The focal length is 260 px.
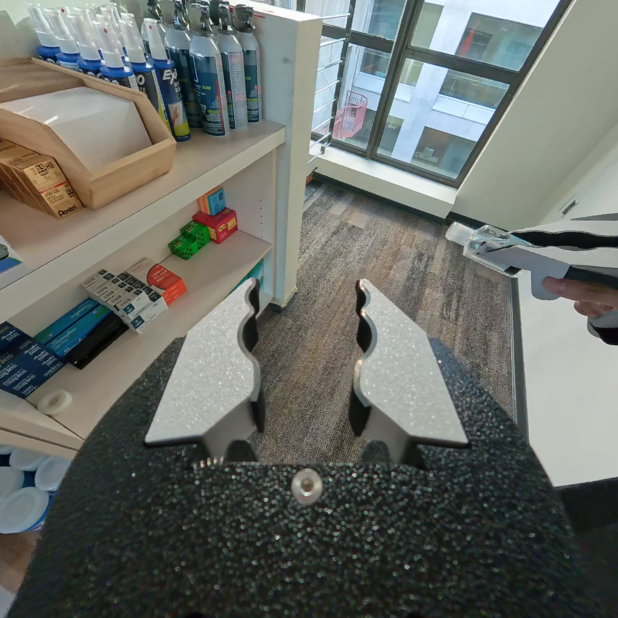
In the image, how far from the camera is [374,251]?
71.63 inches

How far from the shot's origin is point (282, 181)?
0.881 m

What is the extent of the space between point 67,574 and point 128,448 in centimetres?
2.1

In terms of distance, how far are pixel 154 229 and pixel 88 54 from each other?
46.0cm

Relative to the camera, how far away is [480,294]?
65.96 inches

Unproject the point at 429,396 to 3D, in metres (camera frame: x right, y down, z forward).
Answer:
(0.034, 0.024, 0.072)

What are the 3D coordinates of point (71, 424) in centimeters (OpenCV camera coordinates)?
(-55.4, 26.8, 60.5)

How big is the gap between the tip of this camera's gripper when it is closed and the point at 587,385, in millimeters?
1307

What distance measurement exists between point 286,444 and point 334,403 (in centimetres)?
26.4

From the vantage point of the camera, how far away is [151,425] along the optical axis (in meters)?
0.065

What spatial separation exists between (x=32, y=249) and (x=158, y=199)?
0.196 m

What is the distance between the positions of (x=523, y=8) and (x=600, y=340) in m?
1.819

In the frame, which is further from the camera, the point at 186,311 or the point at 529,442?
the point at 529,442

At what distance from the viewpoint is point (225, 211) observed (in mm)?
1017

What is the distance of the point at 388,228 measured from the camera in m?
2.010

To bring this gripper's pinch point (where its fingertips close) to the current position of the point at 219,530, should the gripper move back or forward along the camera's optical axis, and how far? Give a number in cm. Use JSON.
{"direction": "back", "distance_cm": 10.8}

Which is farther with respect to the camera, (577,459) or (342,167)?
(342,167)

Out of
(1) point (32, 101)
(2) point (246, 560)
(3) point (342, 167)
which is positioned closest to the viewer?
(2) point (246, 560)

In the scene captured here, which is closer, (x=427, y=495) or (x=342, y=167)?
(x=427, y=495)

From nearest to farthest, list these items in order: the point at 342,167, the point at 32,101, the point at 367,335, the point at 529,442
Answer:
the point at 367,335, the point at 32,101, the point at 529,442, the point at 342,167

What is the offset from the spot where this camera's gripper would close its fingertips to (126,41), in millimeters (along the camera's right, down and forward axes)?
(-324, -462, 309)

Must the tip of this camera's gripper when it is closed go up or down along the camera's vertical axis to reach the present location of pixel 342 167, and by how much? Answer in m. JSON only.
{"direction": "up", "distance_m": 1.146}

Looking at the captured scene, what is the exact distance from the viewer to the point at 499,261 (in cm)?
26.1

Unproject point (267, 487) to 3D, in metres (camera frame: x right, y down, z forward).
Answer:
(-0.008, 0.034, 0.050)

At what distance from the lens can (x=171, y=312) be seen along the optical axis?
81.7cm

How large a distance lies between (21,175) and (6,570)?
34.80 inches

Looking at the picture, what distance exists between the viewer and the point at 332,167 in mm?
2159
